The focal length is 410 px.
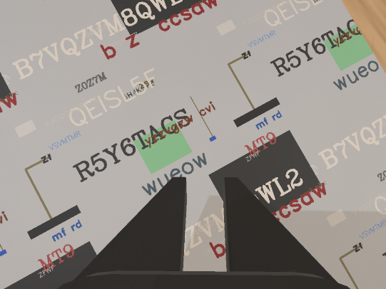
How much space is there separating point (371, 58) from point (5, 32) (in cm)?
15.9

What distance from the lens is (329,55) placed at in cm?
18.3

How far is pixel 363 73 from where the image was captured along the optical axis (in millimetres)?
183

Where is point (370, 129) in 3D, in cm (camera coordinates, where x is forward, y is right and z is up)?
(18.0, 7.8, 0.7)

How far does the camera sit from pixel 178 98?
0.578 ft

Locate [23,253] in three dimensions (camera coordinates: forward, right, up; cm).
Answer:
(16.4, -6.7, -4.3)

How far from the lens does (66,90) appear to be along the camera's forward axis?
17.4 cm

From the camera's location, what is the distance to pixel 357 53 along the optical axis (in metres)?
0.184

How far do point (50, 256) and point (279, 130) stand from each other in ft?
0.350

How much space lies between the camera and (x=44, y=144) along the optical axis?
0.558 ft

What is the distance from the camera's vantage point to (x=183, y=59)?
0.587 ft

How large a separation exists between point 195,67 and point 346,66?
0.223ft

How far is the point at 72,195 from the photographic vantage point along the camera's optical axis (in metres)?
0.168

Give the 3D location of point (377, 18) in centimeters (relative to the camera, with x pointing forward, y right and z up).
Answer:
(18.7, 8.4, 5.8)

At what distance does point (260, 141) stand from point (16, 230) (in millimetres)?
106

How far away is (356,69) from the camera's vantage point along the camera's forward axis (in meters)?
0.183

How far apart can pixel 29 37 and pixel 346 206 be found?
15.2 cm
